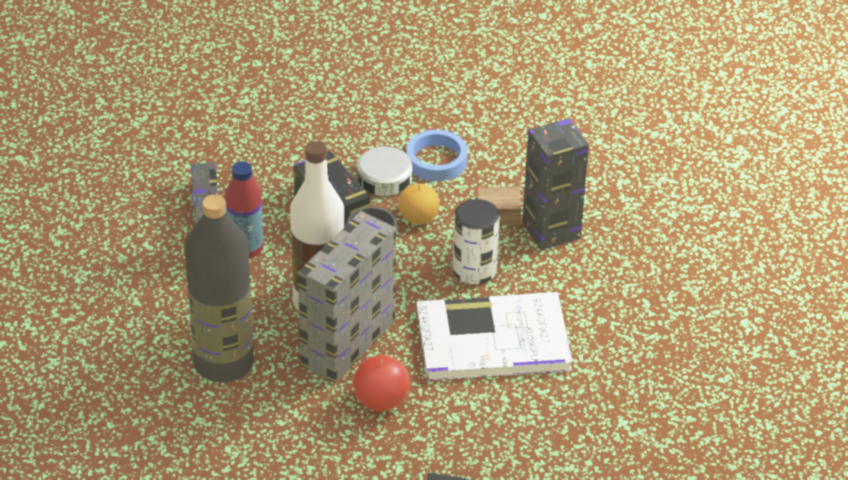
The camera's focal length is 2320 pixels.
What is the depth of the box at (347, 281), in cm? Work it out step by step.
Real size: about 21.8 cm
Endpoints: (347, 225), (347, 371)
Apparent size = 371 - 225 = 146 px
Depth = focal length * real size / apparent size = 2320 * 21.8 / 146 = 346.4 cm
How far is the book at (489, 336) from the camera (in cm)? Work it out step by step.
Real size: about 20.9 cm
Endpoints: (422, 341), (565, 331)
Apparent size = sqrt((565 - 422)^2 + (341 - 331)^2) = 143 px
Depth = focal length * real size / apparent size = 2320 * 20.9 / 143 = 339.1 cm
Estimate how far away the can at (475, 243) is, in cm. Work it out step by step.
Real size: about 13.2 cm
Endpoints: (474, 284), (477, 199)
Apparent size = sqrt((477 - 474)^2 + (284 - 199)^2) = 85 px
Depth = focal length * real size / apparent size = 2320 * 13.2 / 85 = 360.3 cm
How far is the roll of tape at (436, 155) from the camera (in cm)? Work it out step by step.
Real size: about 9.1 cm
Endpoints: (408, 155), (466, 155)
Apparent size = 466 - 408 = 58 px
Depth = focal length * real size / apparent size = 2320 * 9.1 / 58 = 364.0 cm
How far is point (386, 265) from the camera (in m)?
3.318
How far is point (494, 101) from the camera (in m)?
3.795
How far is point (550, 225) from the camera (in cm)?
351.1
